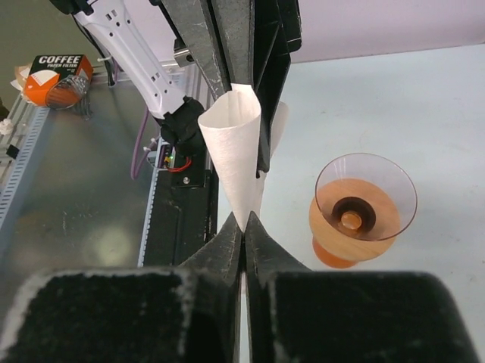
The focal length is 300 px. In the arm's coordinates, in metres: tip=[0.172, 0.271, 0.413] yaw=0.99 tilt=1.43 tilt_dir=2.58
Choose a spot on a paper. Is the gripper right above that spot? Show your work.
Paper: at (229, 160)
Spot straight below the gripper: (243, 216)
Error right in the picture ≈ -0.002 m
Error up in the picture ≈ 0.006 m
Picture right, in the arm's axes = (cos(yaw), sin(yaw)) = (cos(0.99), sin(0.99)) = (0.549, 0.836)
Picture up, in the arm's axes = (-sin(yaw), cos(yaw)) = (-0.836, 0.549)
Move = error right × picture right + error up × picture up = -0.002 × (0.549, 0.836) + 0.006 × (-0.836, 0.549) = (-0.006, 0.002) m
Target = tip + move = (0.172, 0.271) + (-0.006, 0.002) = (0.166, 0.273) m
Distance to move = √((-0.006)² + 0.002²) = 0.006 m
Lined up (within 0.02 m)? 0.006 < 0.02, so yes
